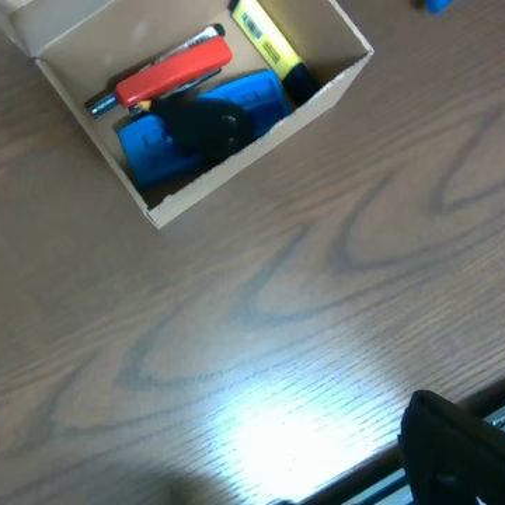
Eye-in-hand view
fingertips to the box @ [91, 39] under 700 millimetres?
Yes.

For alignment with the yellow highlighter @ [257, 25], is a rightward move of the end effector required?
Yes.

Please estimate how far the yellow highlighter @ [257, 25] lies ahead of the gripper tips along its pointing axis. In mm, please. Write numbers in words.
Three hundred sixty-seven millimetres.

